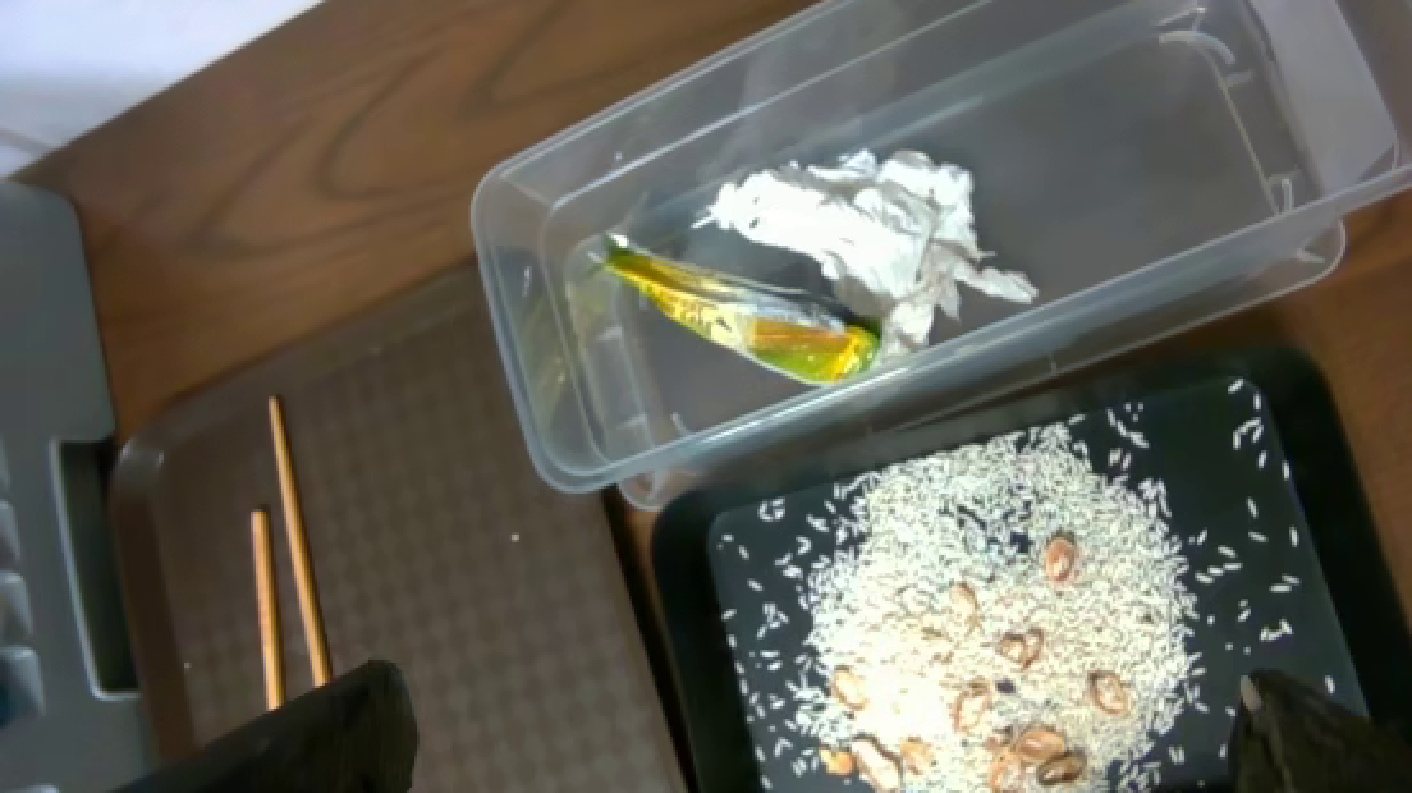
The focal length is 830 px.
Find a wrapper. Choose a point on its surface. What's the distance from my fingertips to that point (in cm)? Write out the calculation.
Where the fingertips would meet: at (809, 741), depth ≈ 9.5 cm
Wrapper: at (743, 313), depth ≈ 36.5 cm
Ahead = object depth - fingertip depth = 36.5 - 9.5 = 27.0 cm
Right of the fingertips ≈ -3.0 cm
Down from the fingertips ≈ -8.9 cm
Distance = √(ahead² + right² + down²) = √(27.0² + (-3.0)² + (-8.9)²) = 28.6 cm
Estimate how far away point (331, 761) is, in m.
0.078
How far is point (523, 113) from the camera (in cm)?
43.3
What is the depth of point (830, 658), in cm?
36.9
